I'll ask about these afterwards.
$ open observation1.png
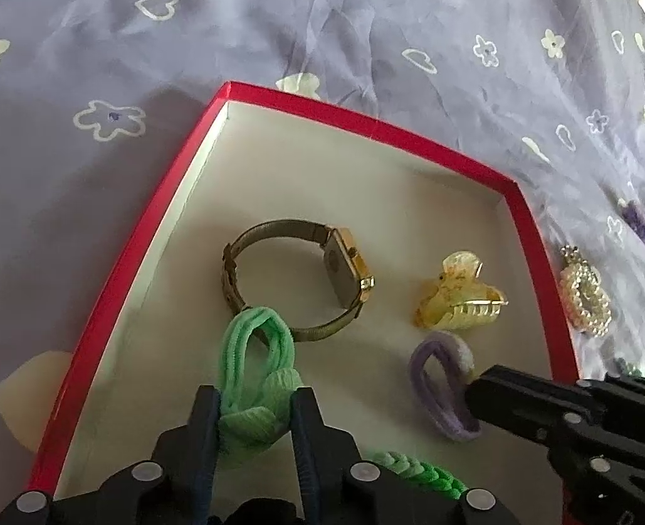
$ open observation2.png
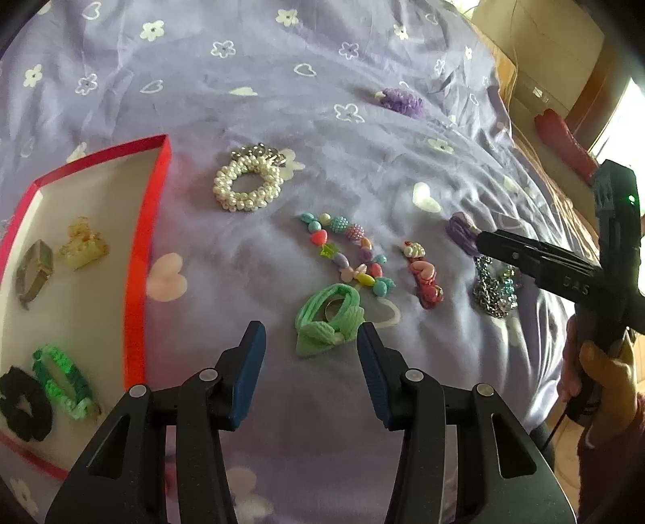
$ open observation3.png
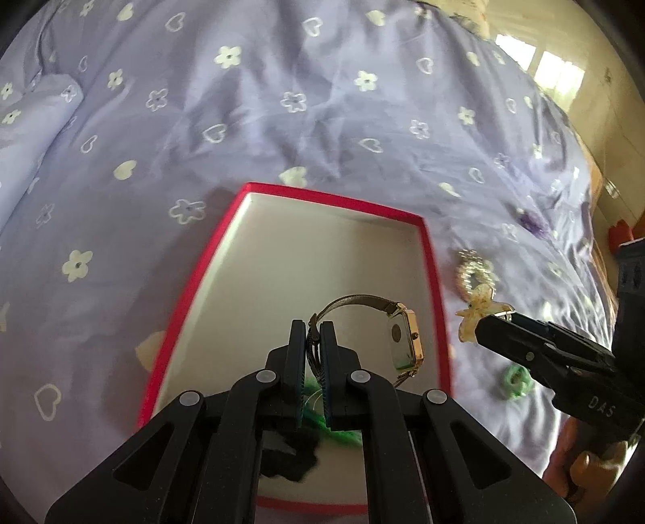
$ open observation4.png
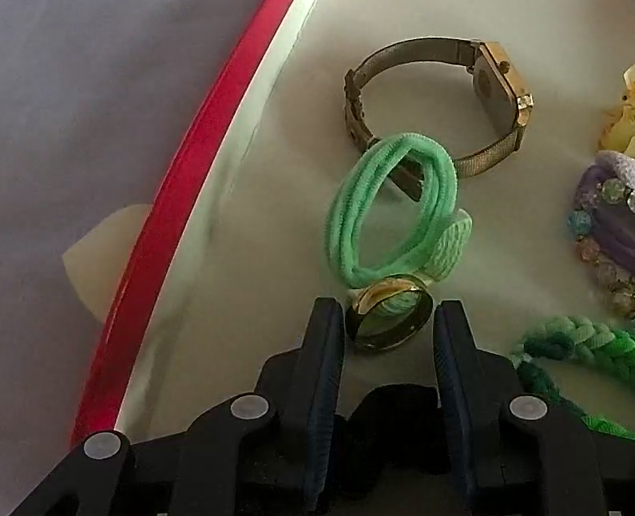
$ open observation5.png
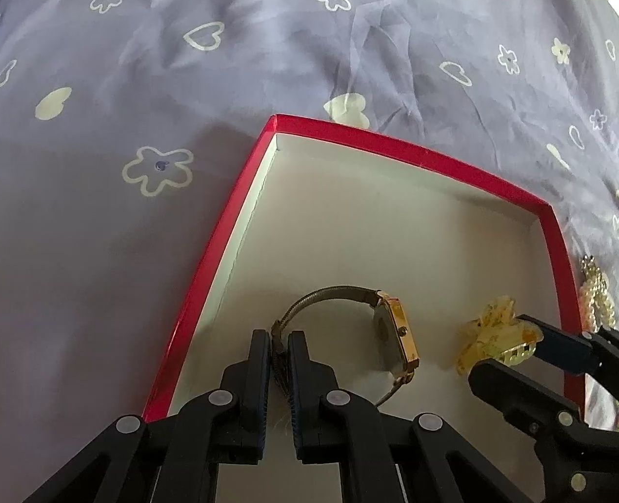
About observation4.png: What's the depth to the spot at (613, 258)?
13.3 centimetres
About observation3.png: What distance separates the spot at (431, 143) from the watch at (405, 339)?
43.9 centimetres
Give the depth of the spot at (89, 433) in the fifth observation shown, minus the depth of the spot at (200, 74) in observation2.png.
-17.7 centimetres
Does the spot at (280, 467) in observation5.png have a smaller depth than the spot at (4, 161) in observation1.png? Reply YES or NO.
YES
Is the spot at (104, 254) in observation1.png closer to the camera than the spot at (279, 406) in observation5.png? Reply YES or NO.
NO
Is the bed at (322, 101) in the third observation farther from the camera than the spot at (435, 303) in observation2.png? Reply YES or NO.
YES
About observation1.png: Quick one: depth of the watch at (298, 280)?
17.2 centimetres
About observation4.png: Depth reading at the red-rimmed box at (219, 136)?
14.1 centimetres
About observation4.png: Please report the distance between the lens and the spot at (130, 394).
11.4 centimetres
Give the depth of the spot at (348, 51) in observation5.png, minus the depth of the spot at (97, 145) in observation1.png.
5.9 centimetres
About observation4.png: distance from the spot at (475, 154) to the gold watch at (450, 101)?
3.2 centimetres
